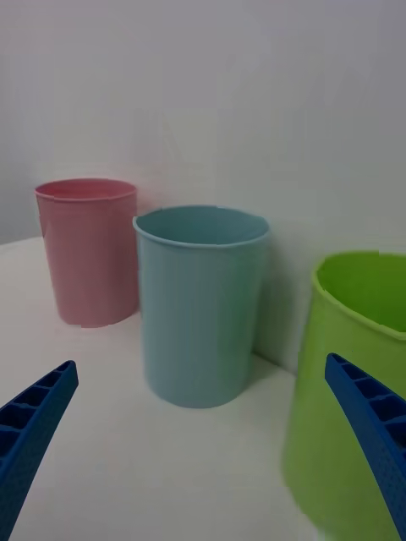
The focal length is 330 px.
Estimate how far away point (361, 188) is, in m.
0.35
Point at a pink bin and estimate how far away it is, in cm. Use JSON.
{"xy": [90, 247], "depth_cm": 51.3}
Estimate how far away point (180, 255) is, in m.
0.33
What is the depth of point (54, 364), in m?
0.48
